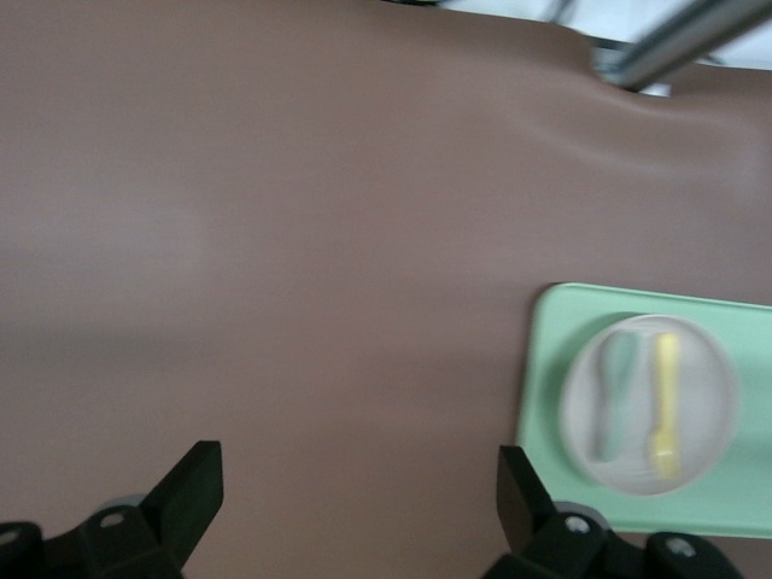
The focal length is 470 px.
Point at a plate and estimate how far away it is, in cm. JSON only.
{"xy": [708, 397], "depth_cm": 50.9}
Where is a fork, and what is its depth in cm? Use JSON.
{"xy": [664, 440], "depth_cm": 50.3}
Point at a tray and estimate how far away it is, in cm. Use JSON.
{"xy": [727, 503], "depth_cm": 52.5}
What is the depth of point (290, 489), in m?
0.47
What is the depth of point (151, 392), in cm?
45.5
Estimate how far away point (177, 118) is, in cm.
44.3
